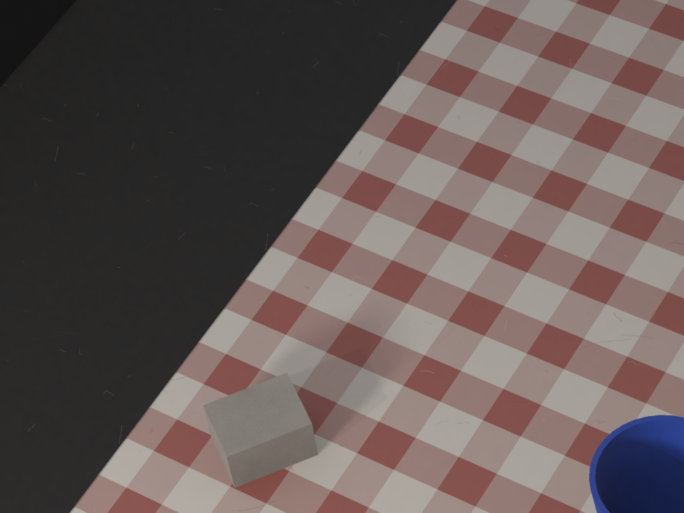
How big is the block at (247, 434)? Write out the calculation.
True size ≈ 5.1 cm
Opposite edges: (216, 447), (305, 412)
Size in pixels = √((305 - 216)² + (447 - 412)²) = 96 px
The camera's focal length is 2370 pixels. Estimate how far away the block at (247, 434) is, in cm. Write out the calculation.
Depth = focal length × true size / size in pixels = 2370 × 5.1 / 96 = 125.9 cm
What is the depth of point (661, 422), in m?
1.18
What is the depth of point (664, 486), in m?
1.21
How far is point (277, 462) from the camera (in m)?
1.28
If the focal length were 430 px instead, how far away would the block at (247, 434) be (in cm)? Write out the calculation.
Depth = focal length × true size / size in pixels = 430 × 5.1 / 96 = 22.8 cm
